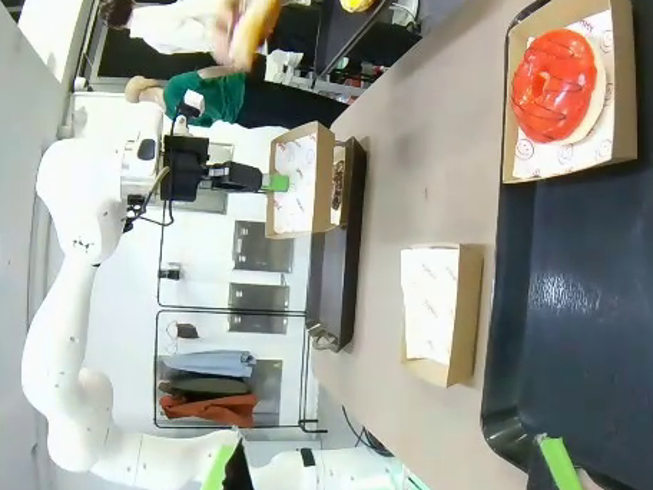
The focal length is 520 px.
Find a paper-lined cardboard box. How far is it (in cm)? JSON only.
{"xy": [441, 274], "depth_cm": 55.9}
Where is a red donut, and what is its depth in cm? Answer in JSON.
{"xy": [553, 85], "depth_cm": 34.0}
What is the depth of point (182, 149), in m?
0.63
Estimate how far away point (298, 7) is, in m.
2.02
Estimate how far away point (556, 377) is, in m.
0.38
